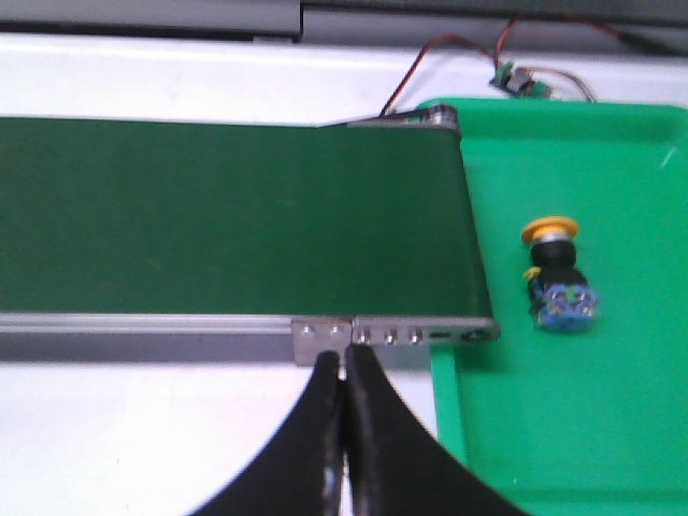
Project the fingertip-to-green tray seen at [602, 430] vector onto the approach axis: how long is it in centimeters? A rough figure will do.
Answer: approximately 16 centimeters
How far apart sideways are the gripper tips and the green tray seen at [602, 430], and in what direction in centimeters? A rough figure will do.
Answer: right: 15 centimeters
